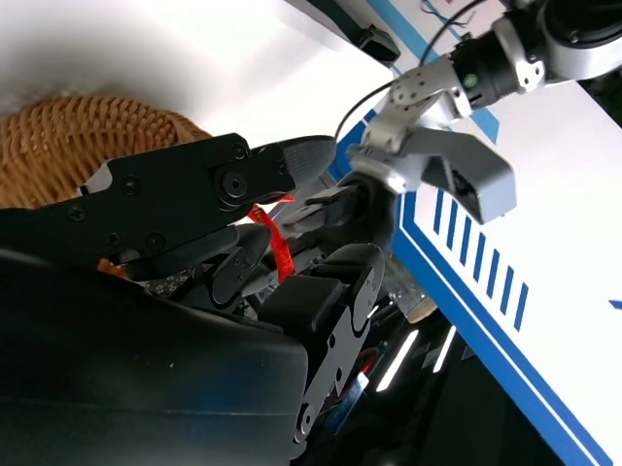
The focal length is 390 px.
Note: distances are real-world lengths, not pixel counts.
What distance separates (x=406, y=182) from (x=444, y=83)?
0.305 feet

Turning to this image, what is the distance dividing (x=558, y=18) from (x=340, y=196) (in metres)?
0.21

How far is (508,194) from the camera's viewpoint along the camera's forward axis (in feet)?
0.91

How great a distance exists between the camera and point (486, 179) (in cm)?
27.1

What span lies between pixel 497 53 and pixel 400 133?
0.10 m

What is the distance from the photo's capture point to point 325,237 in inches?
14.85

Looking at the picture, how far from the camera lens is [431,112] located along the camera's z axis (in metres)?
0.34

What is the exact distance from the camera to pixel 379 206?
0.36m

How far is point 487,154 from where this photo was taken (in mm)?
280

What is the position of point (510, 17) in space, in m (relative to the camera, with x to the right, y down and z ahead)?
(0.164, -0.182, 0.315)

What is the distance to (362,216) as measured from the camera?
0.36 metres

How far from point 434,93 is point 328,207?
0.14m

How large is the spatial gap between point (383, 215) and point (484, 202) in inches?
3.92

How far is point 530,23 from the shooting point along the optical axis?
30.7 cm

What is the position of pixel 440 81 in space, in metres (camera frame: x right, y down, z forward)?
(0.114, -0.139, 0.342)

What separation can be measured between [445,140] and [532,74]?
0.10 m

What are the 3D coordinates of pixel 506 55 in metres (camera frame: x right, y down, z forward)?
(0.162, -0.152, 0.319)

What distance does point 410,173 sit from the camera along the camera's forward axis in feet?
1.15
